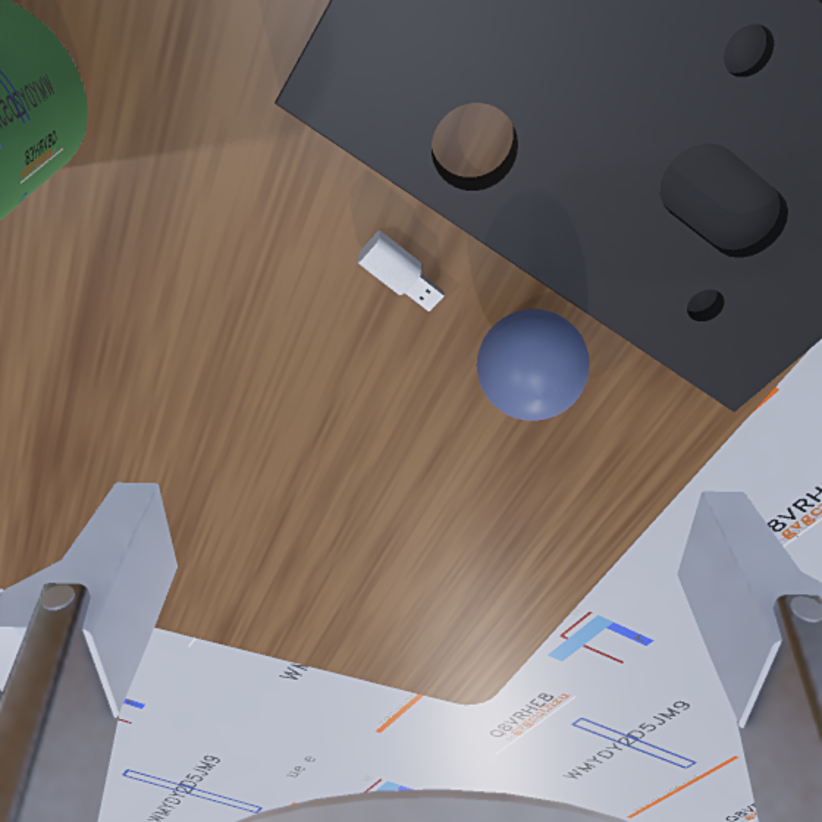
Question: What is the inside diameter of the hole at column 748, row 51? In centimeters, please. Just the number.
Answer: 1.4

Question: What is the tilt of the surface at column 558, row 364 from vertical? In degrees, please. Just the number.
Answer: 53

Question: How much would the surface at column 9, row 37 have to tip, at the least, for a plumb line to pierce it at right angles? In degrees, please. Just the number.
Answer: 90

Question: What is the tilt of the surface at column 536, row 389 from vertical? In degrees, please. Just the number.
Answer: 81

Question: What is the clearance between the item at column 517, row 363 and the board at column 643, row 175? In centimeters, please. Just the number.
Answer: 0.6

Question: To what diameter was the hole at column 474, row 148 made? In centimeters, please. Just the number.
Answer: 2.6

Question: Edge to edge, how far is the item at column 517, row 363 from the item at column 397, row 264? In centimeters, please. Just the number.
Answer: 2.0

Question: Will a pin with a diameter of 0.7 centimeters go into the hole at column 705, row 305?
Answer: yes

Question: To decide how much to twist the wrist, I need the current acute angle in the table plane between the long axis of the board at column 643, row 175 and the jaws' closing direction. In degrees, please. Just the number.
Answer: 34

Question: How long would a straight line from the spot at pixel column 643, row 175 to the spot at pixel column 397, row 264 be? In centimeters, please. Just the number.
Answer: 8.3

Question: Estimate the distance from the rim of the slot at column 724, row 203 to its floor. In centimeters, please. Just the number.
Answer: 0.6

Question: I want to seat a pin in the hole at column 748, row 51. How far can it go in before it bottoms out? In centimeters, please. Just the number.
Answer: 0.6

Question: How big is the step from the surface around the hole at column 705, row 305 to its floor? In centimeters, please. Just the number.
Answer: 0.7

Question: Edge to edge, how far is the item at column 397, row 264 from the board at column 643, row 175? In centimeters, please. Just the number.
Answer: 1.9

